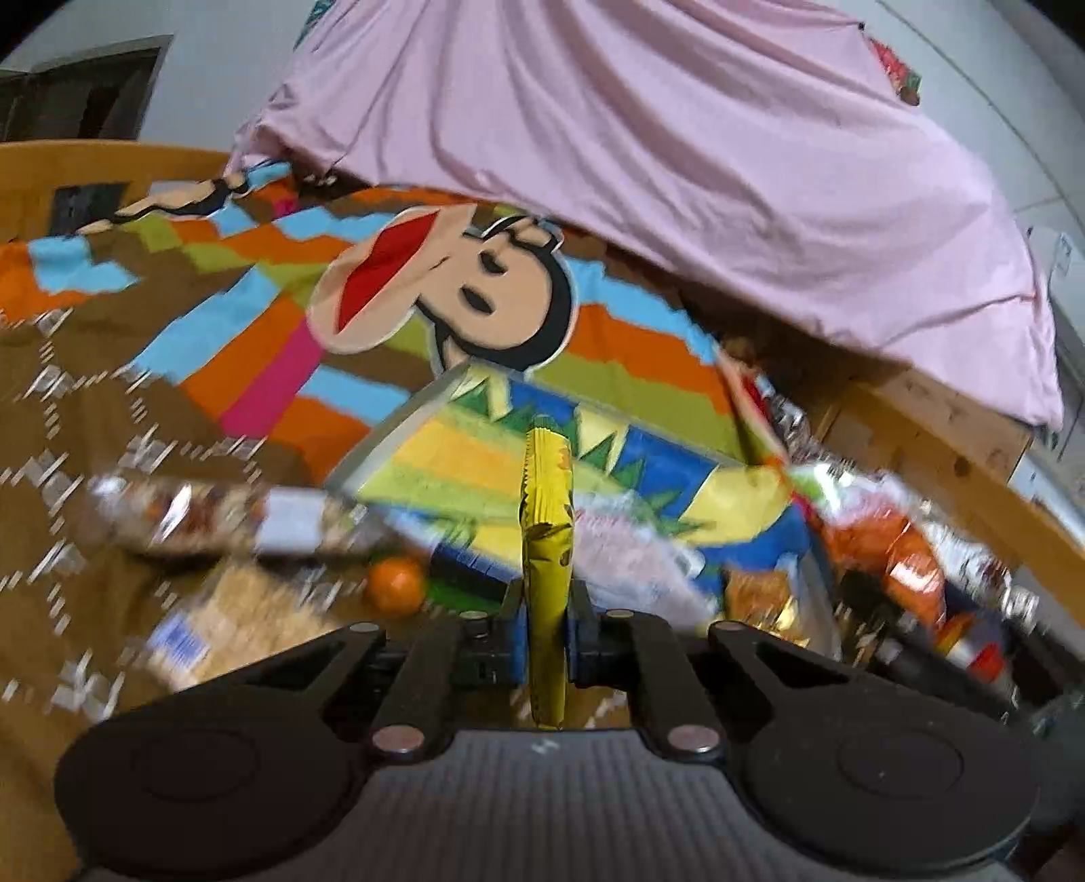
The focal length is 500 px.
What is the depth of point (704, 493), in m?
0.469
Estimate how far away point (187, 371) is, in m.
0.288
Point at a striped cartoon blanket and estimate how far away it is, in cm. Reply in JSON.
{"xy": [441, 291], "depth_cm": 52.4}
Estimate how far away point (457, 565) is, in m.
0.255
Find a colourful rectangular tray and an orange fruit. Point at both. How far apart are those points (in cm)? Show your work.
Colourful rectangular tray: at (434, 467), depth ≈ 37.9 cm
Orange fruit: at (397, 585), depth ≈ 25.0 cm
Difference in the image plane ≈ 6.2 cm
Depth difference = 37.9 − 25.0 = 12.9 cm
Distance = √(difference in the image plane² + depth difference²) = √(6.2² + 12.9²) = 14.3 cm
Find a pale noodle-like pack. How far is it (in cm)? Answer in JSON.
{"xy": [224, 623], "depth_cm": 16.7}
